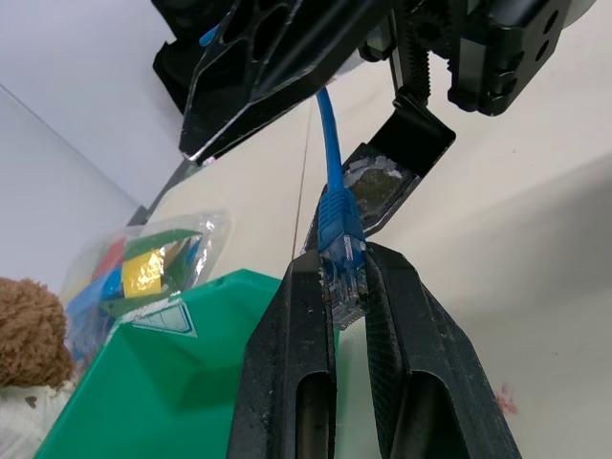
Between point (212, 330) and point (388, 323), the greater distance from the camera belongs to point (212, 330).
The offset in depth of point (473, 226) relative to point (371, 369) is 172 mm.
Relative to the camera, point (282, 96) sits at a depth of 71 mm.
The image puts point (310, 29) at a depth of 69 mm.
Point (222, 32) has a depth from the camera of 81 mm.
